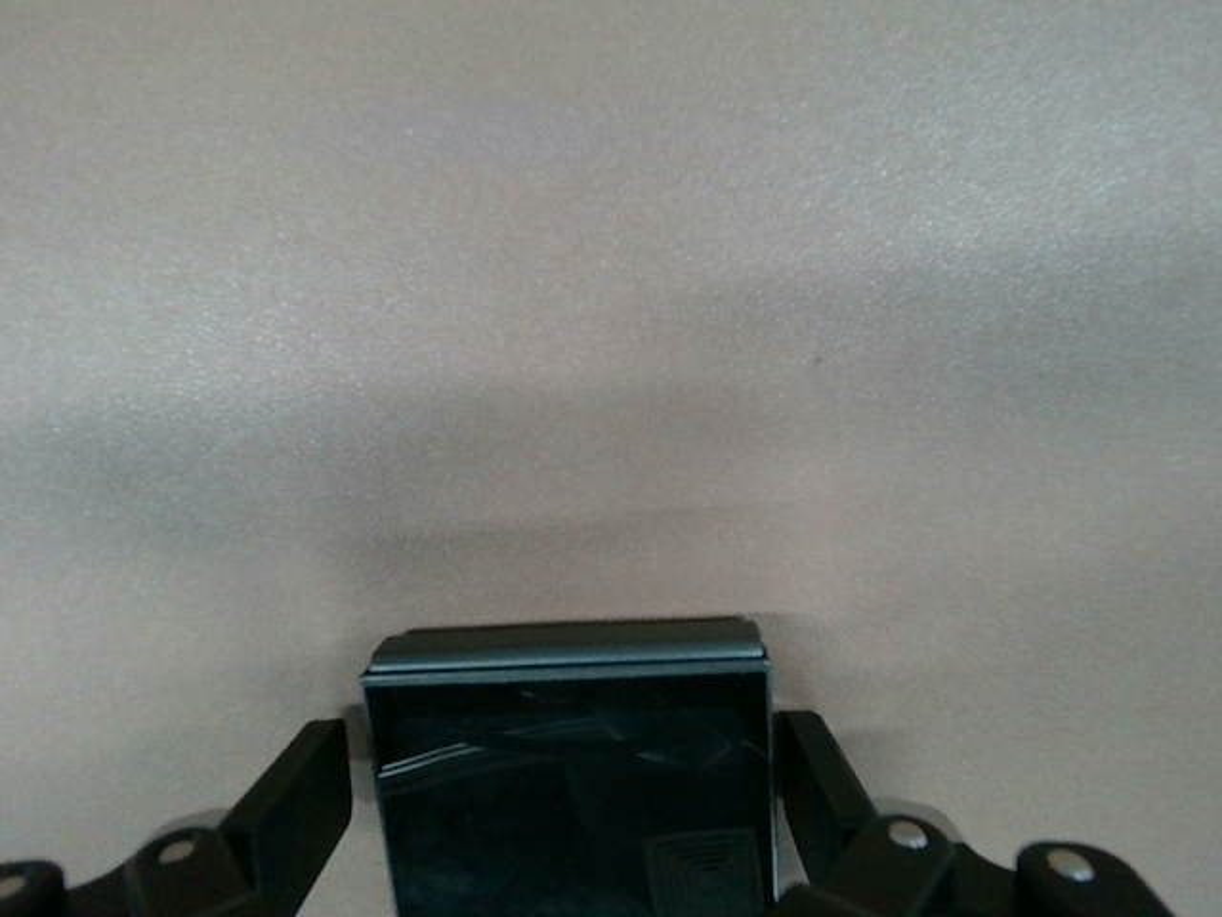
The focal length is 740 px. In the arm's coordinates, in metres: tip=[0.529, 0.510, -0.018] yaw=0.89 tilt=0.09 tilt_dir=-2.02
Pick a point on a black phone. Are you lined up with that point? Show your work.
Black phone: at (568, 765)
Where the gripper would land: (567, 730)
Gap right in the picture ~ 0.005 m
Gap up in the picture ~ 0.013 m (measured parallel to the ground, though from here the point appears below the landing spot)
Picture right, in the arm's axes = (cos(yaw), sin(yaw)) = (cos(0.89), sin(0.89)) = (0.629, 0.777)
Picture up, in the arm's axes = (-sin(yaw), cos(yaw)) = (-0.777, 0.629)
Move = gap right * picture right + gap up * picture up = 0.005 * (0.629, 0.777) + 0.013 * (-0.777, 0.629) = (-0.007, 0.012) m
New position = tip + move = (0.529, 0.510) + (-0.007, 0.012) = (0.522, 0.522) m
Distance to move = sqrt((-0.007)**2 + 0.012**2) = 0.014 m
Lined up (within 0.02 m)? 0.014 < 0.02, so yes
